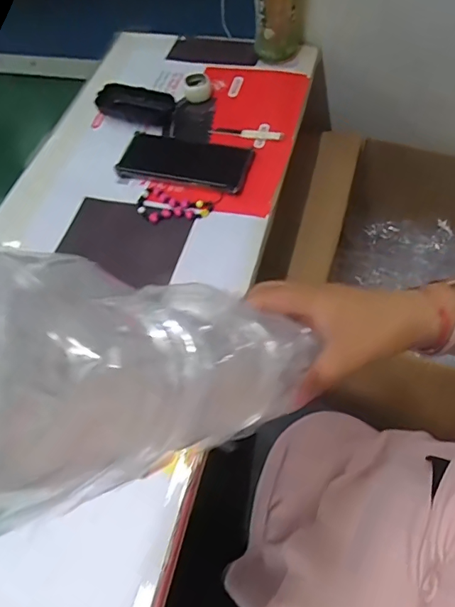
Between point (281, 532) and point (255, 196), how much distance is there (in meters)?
0.367

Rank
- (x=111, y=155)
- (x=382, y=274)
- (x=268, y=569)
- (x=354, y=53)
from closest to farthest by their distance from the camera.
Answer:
(x=268, y=569) < (x=111, y=155) < (x=354, y=53) < (x=382, y=274)

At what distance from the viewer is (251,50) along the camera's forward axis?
2.237ft

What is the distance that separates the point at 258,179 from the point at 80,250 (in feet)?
0.822

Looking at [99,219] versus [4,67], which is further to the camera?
[4,67]

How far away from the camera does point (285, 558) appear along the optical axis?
41.2 centimetres

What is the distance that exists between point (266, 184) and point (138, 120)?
213 mm

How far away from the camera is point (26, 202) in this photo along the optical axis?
1.959 feet

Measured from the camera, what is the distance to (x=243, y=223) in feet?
1.743

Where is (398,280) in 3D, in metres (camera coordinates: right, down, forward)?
(0.312, -0.042, 0.817)

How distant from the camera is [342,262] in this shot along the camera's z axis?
2.680ft

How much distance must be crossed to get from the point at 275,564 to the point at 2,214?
20.31 inches

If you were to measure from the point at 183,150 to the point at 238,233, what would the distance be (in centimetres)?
15.9

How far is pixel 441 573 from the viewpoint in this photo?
0.233m

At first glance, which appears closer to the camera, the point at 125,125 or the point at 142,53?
the point at 125,125

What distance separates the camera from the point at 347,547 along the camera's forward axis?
1.222 ft

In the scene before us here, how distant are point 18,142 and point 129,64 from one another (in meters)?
0.466

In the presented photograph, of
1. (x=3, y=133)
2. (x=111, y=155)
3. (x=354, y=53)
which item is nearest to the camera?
(x=111, y=155)

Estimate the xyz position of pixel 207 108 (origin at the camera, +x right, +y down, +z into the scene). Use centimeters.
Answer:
(-2.7, -27.5, 63.6)

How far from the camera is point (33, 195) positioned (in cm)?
59.6

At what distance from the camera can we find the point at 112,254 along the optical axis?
2.039 feet

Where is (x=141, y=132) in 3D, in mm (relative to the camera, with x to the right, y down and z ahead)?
(-114, -230, 611)
